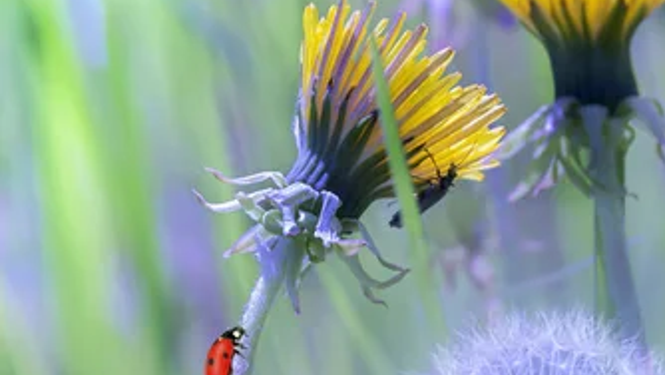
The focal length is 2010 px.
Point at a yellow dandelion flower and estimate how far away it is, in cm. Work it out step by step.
Pixel: (357, 138)
Endpoints: (261, 258), (441, 50)
Span in pixels = sqrt((441 - 261)^2 + (258 - 50)^2) = 275 px
Physical span ≈ 3.5 cm
Depth = focal length * physical span / span in pixels = 2010 * 3.5 / 275 = 25.6 cm
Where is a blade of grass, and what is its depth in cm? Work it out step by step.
Pixel: (405, 192)
Endpoints: (371, 42), (439, 332)
Span in pixels = sqrt((439 - 371)^2 + (332 - 42)^2) = 298 px
Physical span ≈ 3.6 cm
Depth = focal length * physical span / span in pixels = 2010 * 3.6 / 298 = 24.3 cm
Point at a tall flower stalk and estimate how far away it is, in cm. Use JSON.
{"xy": [594, 160], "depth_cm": 29.4}
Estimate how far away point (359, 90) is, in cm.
25.6
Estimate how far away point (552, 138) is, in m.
0.297
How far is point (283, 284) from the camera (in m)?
0.248
